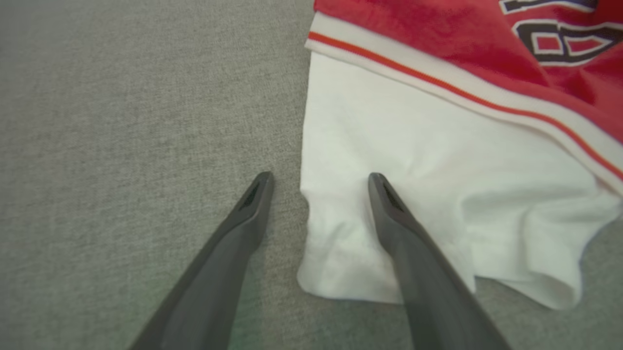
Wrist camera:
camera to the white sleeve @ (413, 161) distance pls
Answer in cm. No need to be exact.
11cm
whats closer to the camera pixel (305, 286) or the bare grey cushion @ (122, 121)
pixel (305, 286)
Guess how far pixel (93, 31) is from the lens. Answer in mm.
151mm
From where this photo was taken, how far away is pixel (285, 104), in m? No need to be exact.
0.12m
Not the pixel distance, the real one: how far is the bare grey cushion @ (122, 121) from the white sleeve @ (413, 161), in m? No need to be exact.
0.14m
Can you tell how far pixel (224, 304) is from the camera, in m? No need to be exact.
0.06m
